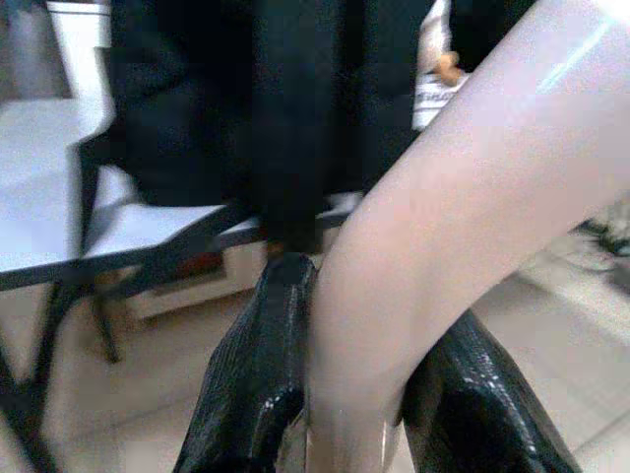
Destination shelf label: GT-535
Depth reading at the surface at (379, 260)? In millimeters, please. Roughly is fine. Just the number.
58
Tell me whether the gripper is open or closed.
Partly open, with something between its fingers
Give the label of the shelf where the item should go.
GT-535
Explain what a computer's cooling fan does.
It moves air through the computer to carry heat away from its parts.
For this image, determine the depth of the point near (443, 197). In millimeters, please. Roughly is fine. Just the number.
55
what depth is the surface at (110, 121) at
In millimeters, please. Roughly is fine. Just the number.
354
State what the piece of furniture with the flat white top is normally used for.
Putting things on
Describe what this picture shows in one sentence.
A pale, smooth, curved object rises between two black gripper fingers, with a white-topped table, dark fabric-like items and a light tiled floor blurred behind it.
